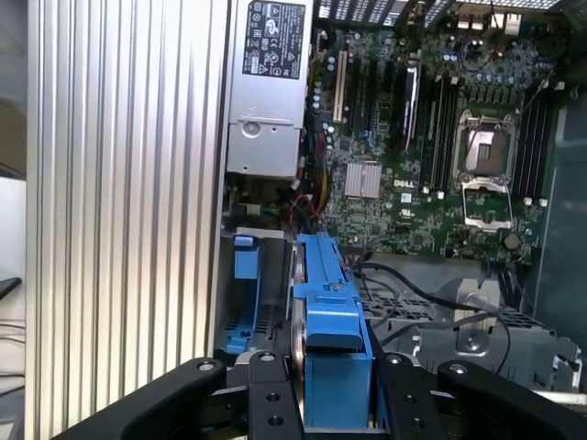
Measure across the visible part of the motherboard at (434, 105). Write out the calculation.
Actual span ≈ 29.8 cm
Endpoints: (421, 254), (442, 25)
Apparent span = √((442 - 421)² + (254 - 25)²) = 230 px
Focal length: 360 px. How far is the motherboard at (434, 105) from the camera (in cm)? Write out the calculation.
Distance = focal length · actual span / apparent span = 360 · 29.8 / 230 = 46.6 cm
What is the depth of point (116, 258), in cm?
52.0
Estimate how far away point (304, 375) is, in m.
0.114
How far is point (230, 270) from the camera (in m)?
0.372
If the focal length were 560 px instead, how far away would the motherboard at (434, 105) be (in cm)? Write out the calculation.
Distance = focal length · actual span / apparent span = 560 · 29.8 / 230 = 72.6 cm
